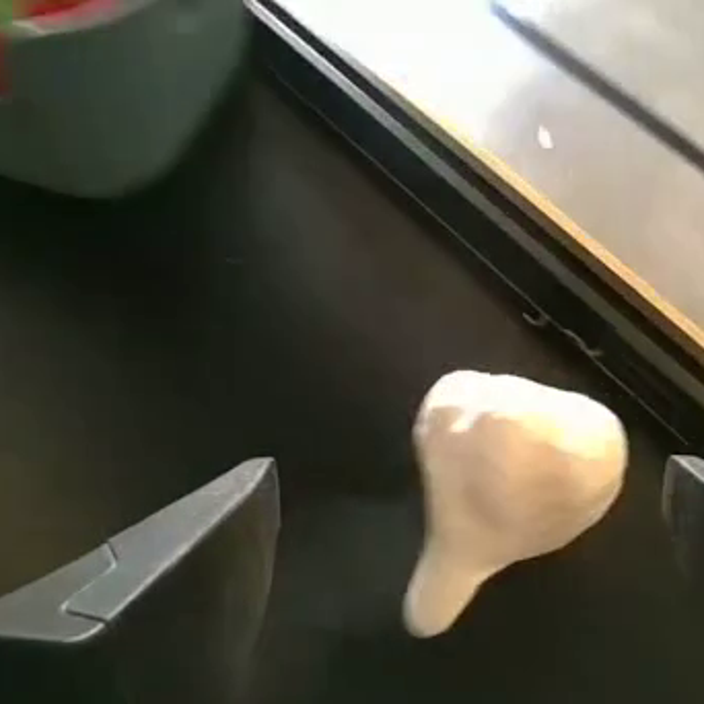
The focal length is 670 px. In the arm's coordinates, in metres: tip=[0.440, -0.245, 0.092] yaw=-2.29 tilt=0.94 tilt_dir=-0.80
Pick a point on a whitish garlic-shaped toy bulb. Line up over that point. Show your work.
Whitish garlic-shaped toy bulb: at (509, 488)
Where the gripper would land: (425, 605)
Error right in the image ≈ 0.017 m
Error up in the image ≈ 0.020 m
Image right, in the arm's axes = (cos(yaw), sin(yaw)) = (cos(-2.29), sin(-2.29)) = (-0.659, -0.752)
Image up, in the arm's axes = (-sin(yaw), cos(yaw)) = (0.752, -0.659)
Move = error right · image right + error up · image up = 0.017 · (-0.659, -0.752) + 0.020 · (0.752, -0.659) = (0.004, -0.026) m
Target = tip + move = (0.440, -0.245) + (0.004, -0.026) = (0.444, -0.271) m
Distance to move = √(0.004² + (-0.026)²) = 0.026 m
Lined up before the move (within 0.02 m)? 0.026 ≥ 0.02, so no
